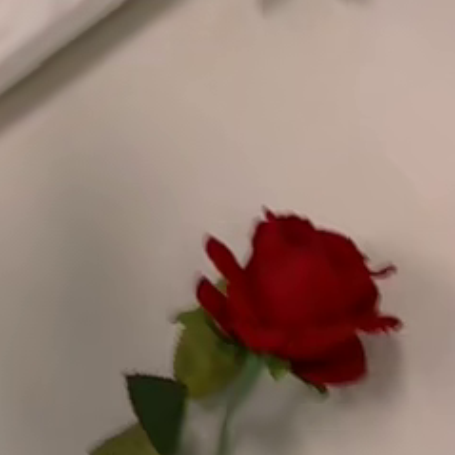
(1) How far does the dark leaf at column 158, row 408 extend at its longest? Round it. Answer in a sentence.
Solution: The true length of the dark leaf at column 158, row 408, not its pixel size, is 0.03 meters.
(2) Please determine how far apart the red rose at column 299, row 294 and the dark leaf at column 158, row 408 are. Round it. Answer in a sentence.
Solution: The Euclidean distance from the red rose at column 299, row 294 to the dark leaf at column 158, row 408 measures 0.08 meters.
